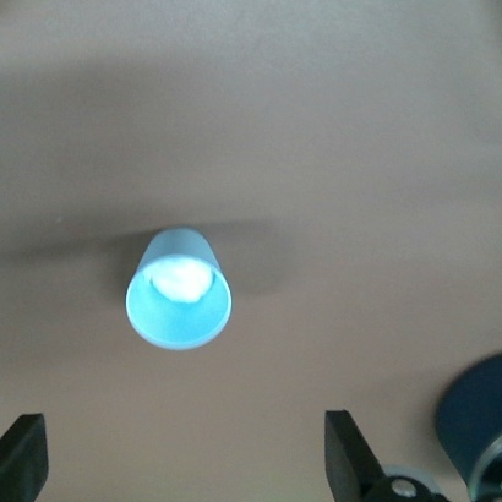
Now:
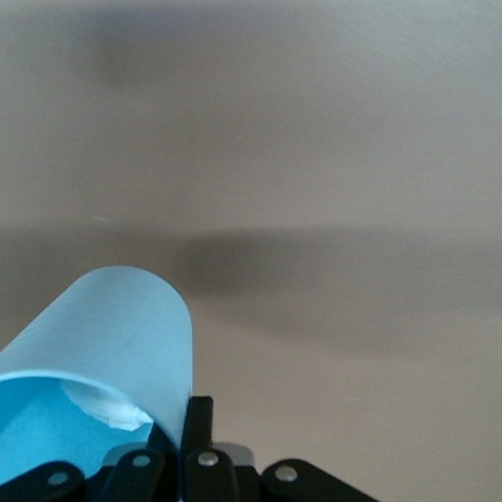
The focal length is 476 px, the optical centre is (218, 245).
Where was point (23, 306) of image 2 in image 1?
[10, 284]
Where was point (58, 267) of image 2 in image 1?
[31, 254]
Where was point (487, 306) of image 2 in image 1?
[290, 242]
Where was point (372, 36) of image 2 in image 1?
[193, 102]
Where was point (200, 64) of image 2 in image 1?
[104, 124]
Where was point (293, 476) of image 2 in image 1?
on the gripper
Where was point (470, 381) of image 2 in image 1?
[293, 291]
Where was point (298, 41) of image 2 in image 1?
[155, 108]
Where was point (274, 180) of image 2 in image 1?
[156, 183]
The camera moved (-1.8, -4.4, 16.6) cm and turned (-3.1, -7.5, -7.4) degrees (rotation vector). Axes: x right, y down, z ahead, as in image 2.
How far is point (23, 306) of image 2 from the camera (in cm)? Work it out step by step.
Match in image 1: (10, 284)
Lens distortion: small
With the camera's turn undone = (10, 284) rotated by (3.1, 7.5, 7.4) degrees = (79, 235)
Parallax in y = 235 - 306 = -71 px
Pixels from centre = 235 - 245 = -10 px
Depth = (focal length * move down - pixels from centre * move ahead) / parallax = (476 * (-4.4) - (-10) * 16.6) / (-71) = (-2094.4 - (-166)) / (-71) = -1928.4 / (-71) = 27.2 cm
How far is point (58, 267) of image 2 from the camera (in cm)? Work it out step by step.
Match in image 1: (31, 254)
Lens distortion: small
With the camera's turn undone = (31, 254) rotated by (3.1, 7.5, 7.4) degrees = (101, 209)
Parallax in y = 209 - 267 = -58 px
Pixels from centre = 209 - 245 = -36 px
Depth = (focal length * move down - pixels from centre * move ahead) / parallax = (476 * (-4.4) - (-36) * 16.6) / (-58) = (-2094.4 - (-597.6)) / (-58) = -1496.8 / (-58) = 25.8 cm
